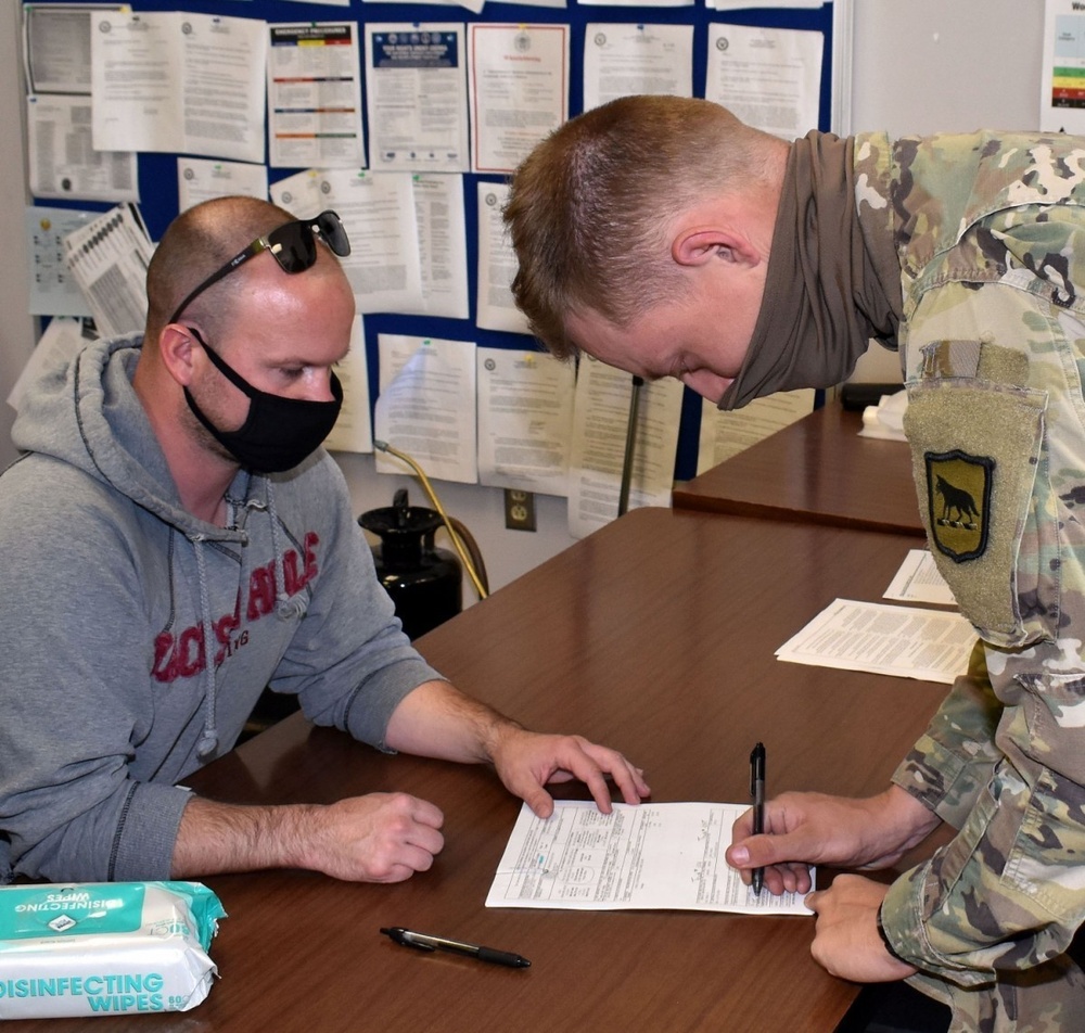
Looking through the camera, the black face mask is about 2.07 meters away.
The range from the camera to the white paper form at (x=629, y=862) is 1.80 meters.
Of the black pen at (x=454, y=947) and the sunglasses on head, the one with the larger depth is the sunglasses on head.
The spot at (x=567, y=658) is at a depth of 2.18 meters.
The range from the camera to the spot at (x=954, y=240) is 1.50 meters.
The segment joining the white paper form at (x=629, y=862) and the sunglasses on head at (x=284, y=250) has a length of 0.69 meters.
